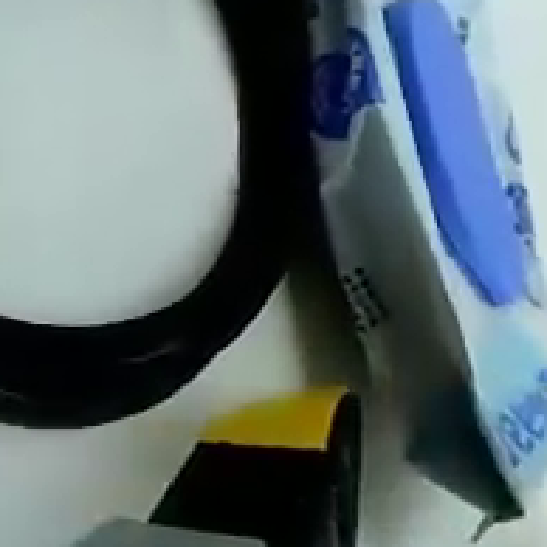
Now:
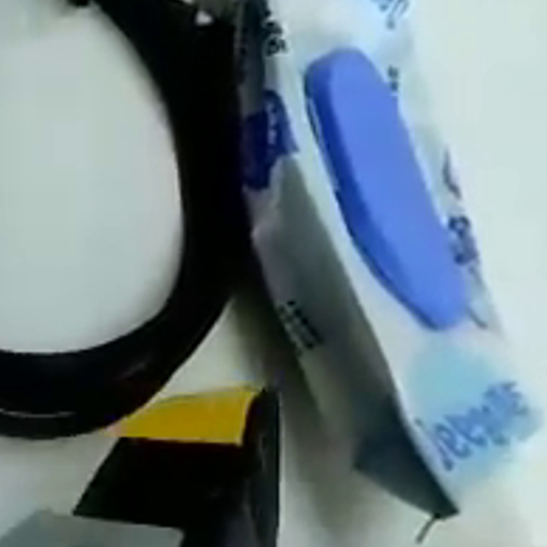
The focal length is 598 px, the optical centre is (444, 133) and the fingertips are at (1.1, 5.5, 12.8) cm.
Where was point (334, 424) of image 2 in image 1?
[389, 408]
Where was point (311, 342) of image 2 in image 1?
[376, 317]
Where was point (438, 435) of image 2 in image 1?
[503, 427]
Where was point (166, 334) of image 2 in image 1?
[210, 308]
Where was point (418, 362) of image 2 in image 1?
[483, 341]
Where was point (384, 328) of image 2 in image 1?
[459, 304]
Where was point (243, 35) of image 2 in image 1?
out of view
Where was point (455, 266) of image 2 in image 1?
[514, 237]
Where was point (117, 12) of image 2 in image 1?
out of view
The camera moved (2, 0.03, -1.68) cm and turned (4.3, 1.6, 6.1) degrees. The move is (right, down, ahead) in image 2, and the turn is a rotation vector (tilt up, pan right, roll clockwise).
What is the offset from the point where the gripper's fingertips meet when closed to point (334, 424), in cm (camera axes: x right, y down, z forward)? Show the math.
Match in image 1: (389, 408)
Lens distortion: too large to triangulate
Estimated depth ≈ 14.1 cm
Right of the camera ≈ -2.9 cm
Down from the camera ≈ 7.6 cm
Offset = (right, down, depth) - fingertips = (-2.9, 7.6, 14.1) - (1.1, 5.5, 12.8) = (-4.0, 2.1, 1.3) cm
Between the fingers? no
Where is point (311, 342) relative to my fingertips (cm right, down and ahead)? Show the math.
Match in image 1: (376, 317)
Lens distortion: too large to triangulate
Estimated depth ≈ 14.5 cm
Right of the camera ≈ -3.4 cm
Down from the camera ≈ 5.4 cm
Offset = (right, down, depth) - fingertips = (-3.4, 5.4, 14.5) - (1.1, 5.5, 12.8) = (-4.5, -0.1, 1.7) cm
Between the fingers? no
